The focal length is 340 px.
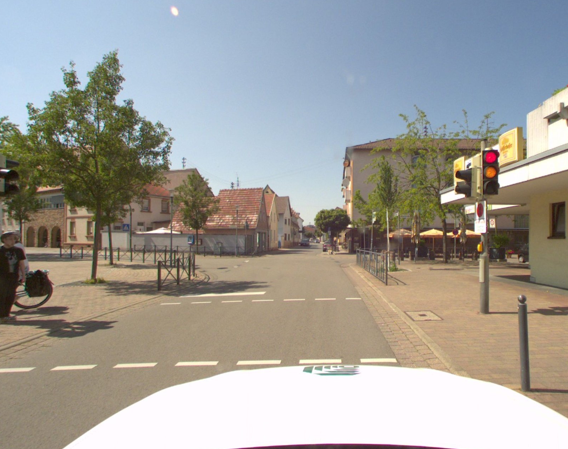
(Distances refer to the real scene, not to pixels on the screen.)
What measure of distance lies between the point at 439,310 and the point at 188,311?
206 inches

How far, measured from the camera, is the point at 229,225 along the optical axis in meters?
39.8

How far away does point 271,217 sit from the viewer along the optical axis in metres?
46.9

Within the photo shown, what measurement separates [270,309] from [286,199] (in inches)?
2145

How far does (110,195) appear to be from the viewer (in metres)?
12.8

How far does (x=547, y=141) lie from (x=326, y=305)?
806 centimetres

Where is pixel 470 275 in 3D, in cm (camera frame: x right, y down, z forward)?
(673, 182, 1159)

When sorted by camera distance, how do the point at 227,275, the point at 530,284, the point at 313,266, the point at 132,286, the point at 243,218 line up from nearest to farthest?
the point at 530,284
the point at 132,286
the point at 227,275
the point at 313,266
the point at 243,218

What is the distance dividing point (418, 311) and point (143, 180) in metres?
9.95

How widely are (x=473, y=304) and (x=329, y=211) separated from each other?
31907 mm

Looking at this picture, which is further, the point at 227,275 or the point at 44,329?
the point at 227,275

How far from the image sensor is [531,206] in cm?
989

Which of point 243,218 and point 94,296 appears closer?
point 94,296

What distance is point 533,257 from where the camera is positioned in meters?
9.72

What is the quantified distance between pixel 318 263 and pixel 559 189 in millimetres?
15047

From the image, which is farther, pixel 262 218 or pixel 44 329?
pixel 262 218

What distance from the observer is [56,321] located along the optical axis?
7051mm

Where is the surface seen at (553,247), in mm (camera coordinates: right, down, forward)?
(7682, 645, 8892)

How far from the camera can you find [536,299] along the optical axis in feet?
22.8

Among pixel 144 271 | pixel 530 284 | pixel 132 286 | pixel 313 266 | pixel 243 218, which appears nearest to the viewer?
pixel 530 284

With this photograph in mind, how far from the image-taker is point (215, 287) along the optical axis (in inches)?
465

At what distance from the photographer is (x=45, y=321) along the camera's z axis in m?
7.13

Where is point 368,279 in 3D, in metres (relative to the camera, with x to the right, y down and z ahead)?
(3.02, 1.94, 11.89)
